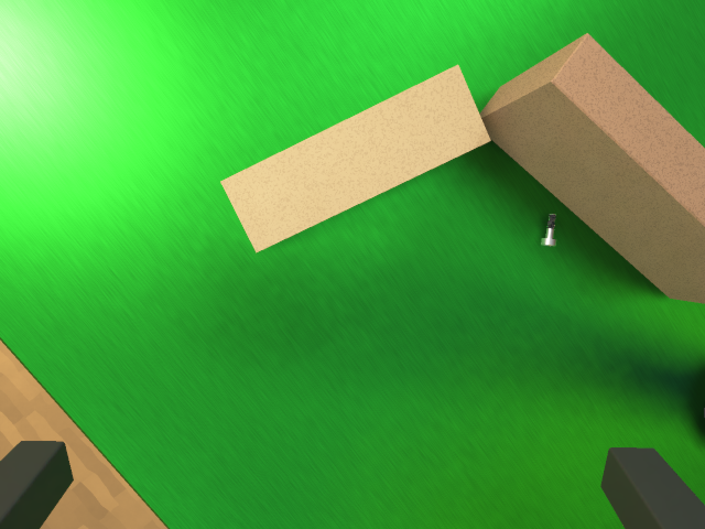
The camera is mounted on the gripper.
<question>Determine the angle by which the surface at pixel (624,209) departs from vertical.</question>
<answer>0 degrees</answer>
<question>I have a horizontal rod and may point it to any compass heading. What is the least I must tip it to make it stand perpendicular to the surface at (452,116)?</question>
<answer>78 degrees</answer>
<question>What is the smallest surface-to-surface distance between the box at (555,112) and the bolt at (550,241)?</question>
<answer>11 mm</answer>
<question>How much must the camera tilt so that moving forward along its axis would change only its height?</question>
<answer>11 degrees</answer>
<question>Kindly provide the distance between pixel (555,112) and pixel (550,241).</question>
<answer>102 mm</answer>
